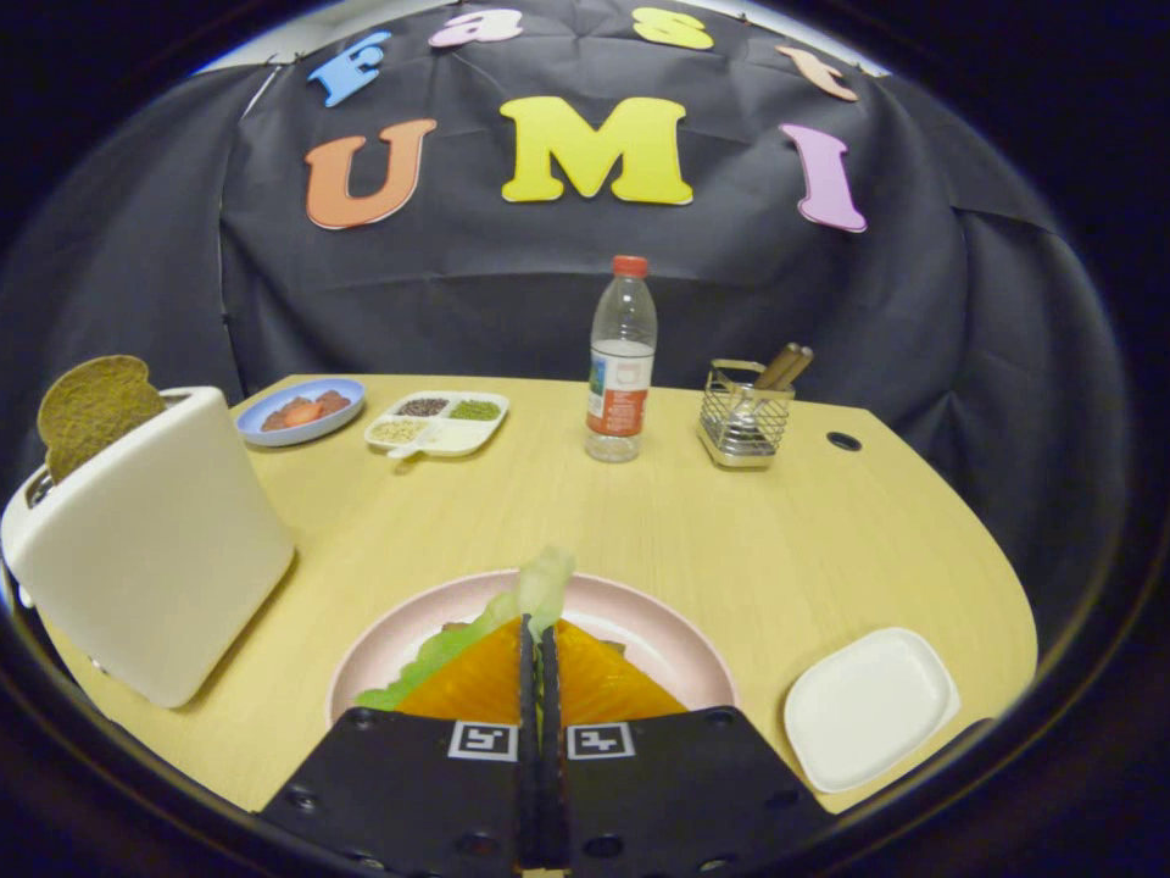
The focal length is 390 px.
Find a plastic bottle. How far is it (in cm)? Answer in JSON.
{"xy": [623, 337], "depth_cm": 35.0}
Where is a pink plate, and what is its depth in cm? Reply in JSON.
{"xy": [613, 611], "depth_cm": 21.8}
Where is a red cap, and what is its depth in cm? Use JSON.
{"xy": [629, 266], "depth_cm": 32.1}
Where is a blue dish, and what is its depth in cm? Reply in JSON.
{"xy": [250, 422], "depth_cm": 45.7}
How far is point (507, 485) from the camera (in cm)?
38.0
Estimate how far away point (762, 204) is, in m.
0.523
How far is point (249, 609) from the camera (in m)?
0.188
